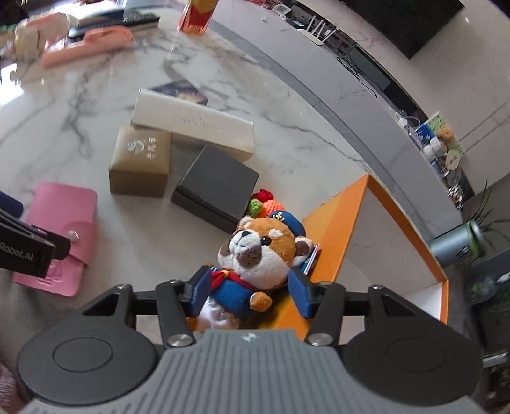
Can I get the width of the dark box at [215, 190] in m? 0.068
